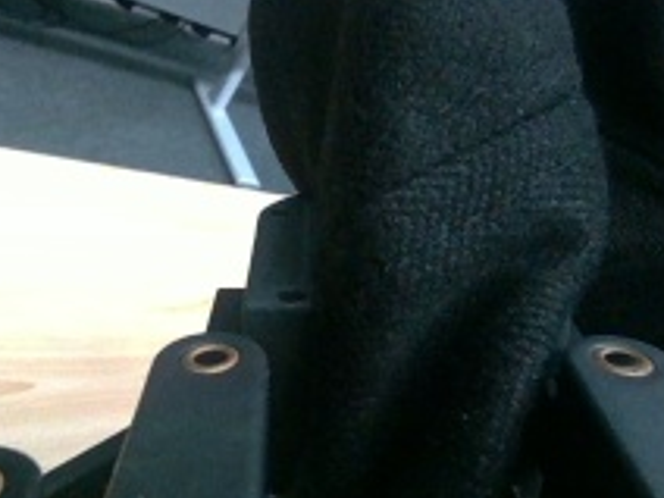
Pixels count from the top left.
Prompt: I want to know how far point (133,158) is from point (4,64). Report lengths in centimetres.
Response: It's about 39cm.

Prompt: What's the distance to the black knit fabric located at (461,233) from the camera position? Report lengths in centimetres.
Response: 8cm, roughly.

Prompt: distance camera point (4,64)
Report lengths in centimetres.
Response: The camera is 162cm from point (4,64).

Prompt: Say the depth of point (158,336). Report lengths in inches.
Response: The depth is 16in.

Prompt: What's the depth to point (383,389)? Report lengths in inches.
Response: Approximately 3in.

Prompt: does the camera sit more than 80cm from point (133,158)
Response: yes

